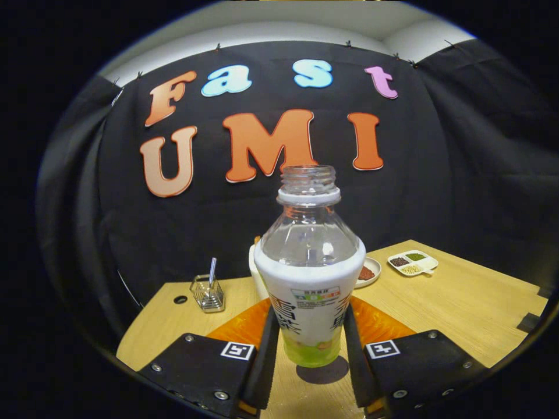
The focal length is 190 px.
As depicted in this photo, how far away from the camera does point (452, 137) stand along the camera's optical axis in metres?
0.706

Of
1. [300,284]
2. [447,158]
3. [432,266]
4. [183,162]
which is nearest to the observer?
[300,284]

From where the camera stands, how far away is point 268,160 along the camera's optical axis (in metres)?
0.670

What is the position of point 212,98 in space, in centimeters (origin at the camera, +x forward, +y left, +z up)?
(63.4, 30.5, 52.6)

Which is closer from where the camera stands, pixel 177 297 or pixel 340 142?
pixel 177 297

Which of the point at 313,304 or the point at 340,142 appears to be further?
the point at 340,142

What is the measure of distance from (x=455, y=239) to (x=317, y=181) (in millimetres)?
1285

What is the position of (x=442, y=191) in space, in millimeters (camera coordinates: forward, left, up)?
(757, -878, 127)

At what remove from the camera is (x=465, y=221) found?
723 mm

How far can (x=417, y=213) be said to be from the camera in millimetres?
756

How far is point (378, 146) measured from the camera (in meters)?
0.707

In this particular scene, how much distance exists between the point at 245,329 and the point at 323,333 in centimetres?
5.2

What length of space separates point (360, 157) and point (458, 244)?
915mm

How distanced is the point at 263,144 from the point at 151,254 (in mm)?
693

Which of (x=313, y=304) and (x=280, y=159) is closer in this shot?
(x=313, y=304)

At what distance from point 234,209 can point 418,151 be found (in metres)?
0.916

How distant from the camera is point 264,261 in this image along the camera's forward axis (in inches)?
3.54

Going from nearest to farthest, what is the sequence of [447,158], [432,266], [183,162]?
[432,266], [183,162], [447,158]

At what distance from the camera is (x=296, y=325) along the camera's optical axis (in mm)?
97

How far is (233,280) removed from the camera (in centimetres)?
59.6

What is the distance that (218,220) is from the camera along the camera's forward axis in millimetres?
674

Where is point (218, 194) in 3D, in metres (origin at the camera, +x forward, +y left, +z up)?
(0.667, 0.222, 0.062)

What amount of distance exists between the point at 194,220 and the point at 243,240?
0.205 metres
